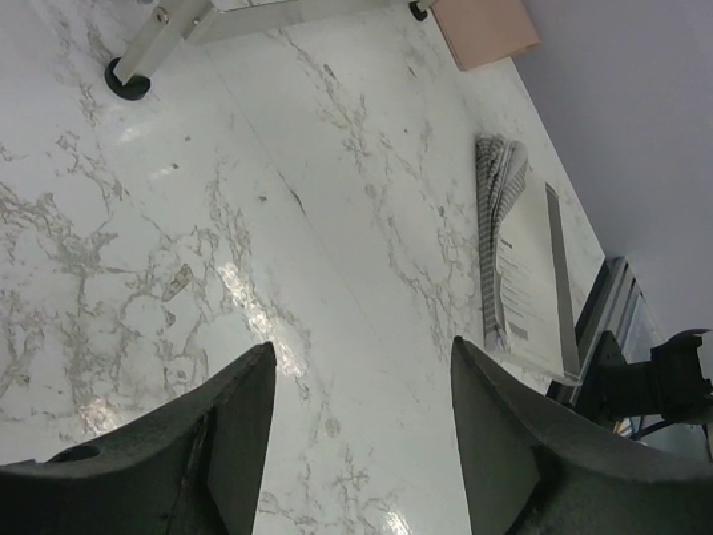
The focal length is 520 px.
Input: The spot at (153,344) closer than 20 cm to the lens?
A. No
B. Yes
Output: A
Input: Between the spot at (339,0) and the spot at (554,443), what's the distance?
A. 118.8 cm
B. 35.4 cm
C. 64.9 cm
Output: B
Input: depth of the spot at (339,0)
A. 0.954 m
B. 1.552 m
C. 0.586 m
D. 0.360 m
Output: D
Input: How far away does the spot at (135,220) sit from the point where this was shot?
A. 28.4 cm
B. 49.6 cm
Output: A
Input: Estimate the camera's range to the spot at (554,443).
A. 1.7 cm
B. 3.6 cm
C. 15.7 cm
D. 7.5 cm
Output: D
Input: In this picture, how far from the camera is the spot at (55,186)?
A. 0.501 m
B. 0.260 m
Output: B
